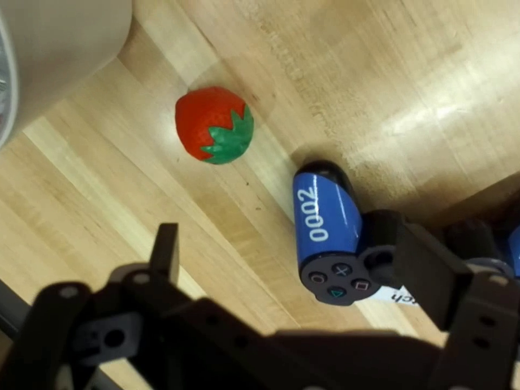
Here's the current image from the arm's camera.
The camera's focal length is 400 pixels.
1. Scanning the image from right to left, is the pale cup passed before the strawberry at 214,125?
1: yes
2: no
2
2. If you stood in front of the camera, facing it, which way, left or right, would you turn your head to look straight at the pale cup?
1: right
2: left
1
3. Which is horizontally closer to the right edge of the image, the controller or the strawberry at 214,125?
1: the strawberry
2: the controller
2
